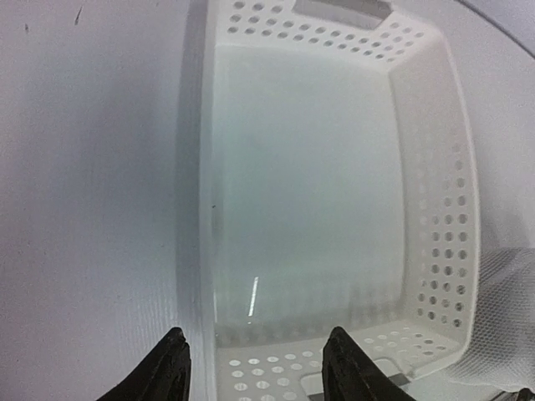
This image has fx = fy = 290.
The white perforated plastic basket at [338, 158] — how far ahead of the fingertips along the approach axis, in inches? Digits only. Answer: 7.0
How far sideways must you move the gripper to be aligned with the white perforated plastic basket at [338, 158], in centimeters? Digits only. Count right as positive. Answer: 7.1
